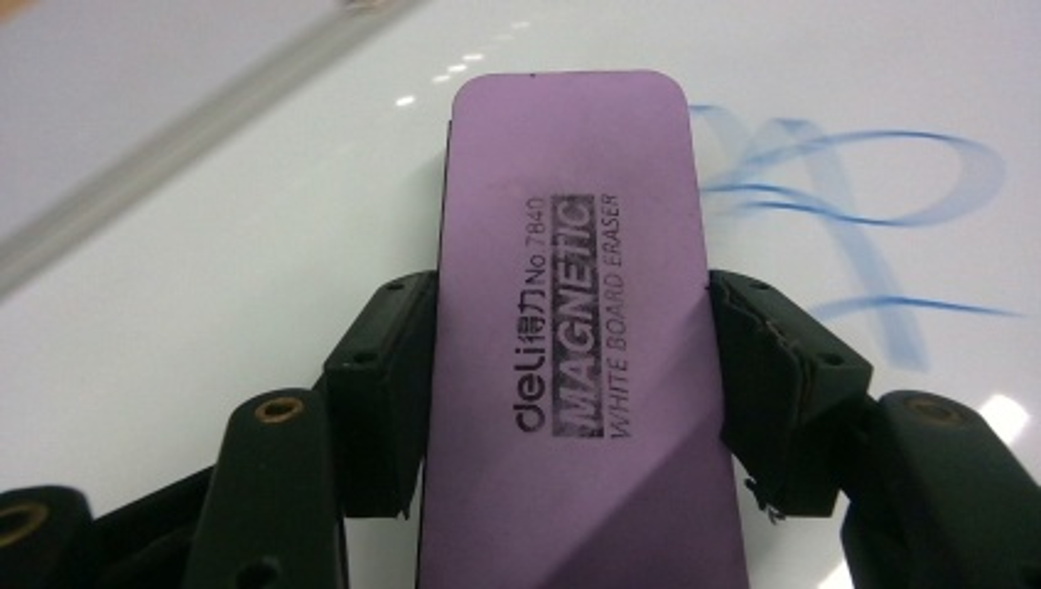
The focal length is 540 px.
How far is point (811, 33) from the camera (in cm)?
15.2
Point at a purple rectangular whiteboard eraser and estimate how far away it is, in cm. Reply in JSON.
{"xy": [580, 496], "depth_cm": 7.8}
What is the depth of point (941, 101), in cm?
14.0
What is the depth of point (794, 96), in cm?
14.4
